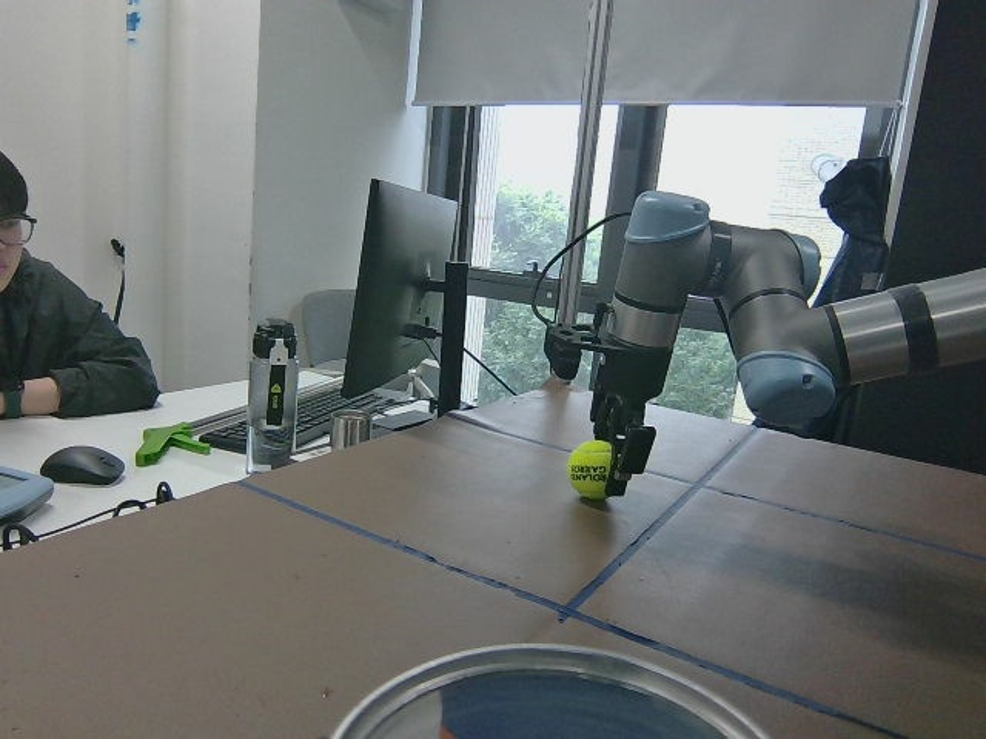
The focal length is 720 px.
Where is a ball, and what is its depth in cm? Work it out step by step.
Pixel: (590, 461)
Opposite edges: (590, 441), (590, 499)
Size in the image = 499 - 441 = 58 px
Actual size ≈ 6.6 cm
Distance from the camera = focal length × actual size / size in the image = 720 × 6.6 / 58 = 81.9 cm
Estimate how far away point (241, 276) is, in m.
2.30
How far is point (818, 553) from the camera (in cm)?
74.0
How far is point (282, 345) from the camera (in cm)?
100.9
